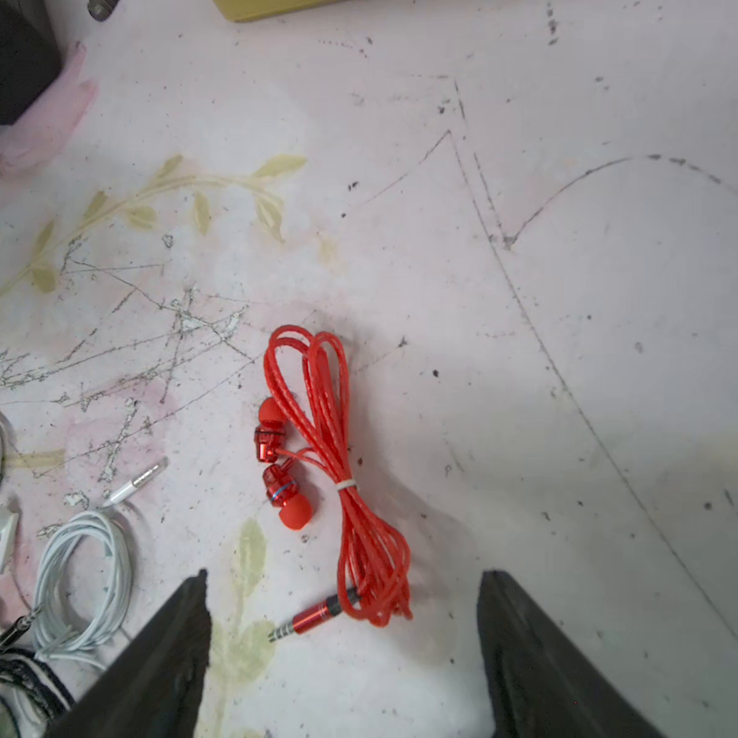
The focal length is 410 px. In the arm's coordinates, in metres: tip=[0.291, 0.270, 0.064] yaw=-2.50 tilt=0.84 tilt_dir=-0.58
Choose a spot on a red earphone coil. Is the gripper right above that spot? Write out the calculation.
Red earphone coil: at (333, 460)
Spot straight below the gripper: (380, 576)
Gap right in the image ≈ -0.016 m
Gap up in the image ≈ 0.032 m
Image right, in the arm's axes = (cos(yaw), sin(yaw)) = (cos(-2.50), sin(-2.50)) = (-0.801, -0.598)
Image up, in the arm's axes = (-sin(yaw), cos(yaw)) = (0.598, -0.801)
Move = gap right × image right + gap up × image up = -0.016 × (-0.801, -0.598) + 0.032 × (0.598, -0.801) = (0.032, -0.016) m
Target = tip + move = (0.291, 0.270) + (0.032, -0.016) = (0.323, 0.254) m
Length of the move = √(0.032² + (-0.016)²) = 0.036 m
Lined up (within 0.02 m)? 0.036 ≥ 0.02, so no
